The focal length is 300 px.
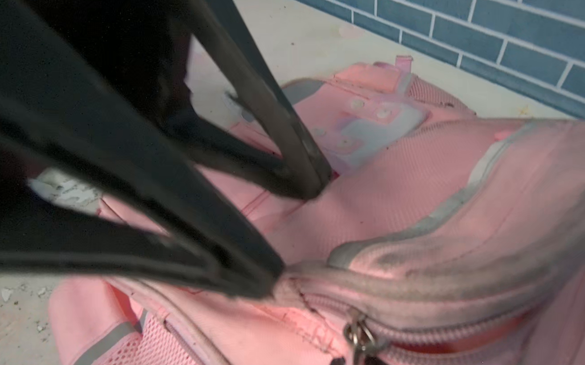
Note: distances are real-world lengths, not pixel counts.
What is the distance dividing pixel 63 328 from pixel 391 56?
20.06 inches

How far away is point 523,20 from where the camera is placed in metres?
0.366

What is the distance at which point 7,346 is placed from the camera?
28.9 cm

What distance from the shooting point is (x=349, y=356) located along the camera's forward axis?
0.086 m

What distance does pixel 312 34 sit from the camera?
0.589m

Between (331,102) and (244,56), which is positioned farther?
(331,102)

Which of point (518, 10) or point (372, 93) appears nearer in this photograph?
point (372, 93)

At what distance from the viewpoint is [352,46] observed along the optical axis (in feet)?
1.754

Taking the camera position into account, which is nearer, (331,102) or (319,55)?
(331,102)

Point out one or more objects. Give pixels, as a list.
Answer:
- metal ring (359, 339)

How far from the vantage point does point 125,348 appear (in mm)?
174

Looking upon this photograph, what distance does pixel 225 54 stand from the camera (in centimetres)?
10.1

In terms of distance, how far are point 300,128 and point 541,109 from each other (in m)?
0.437

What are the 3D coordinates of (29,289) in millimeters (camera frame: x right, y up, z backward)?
(-234, -93, -320)

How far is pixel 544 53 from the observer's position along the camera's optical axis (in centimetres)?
36.2

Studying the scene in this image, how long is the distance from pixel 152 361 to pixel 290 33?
0.565 metres

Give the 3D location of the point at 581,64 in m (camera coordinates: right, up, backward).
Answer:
(0.371, 0.145, -0.332)

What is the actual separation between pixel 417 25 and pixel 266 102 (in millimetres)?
510
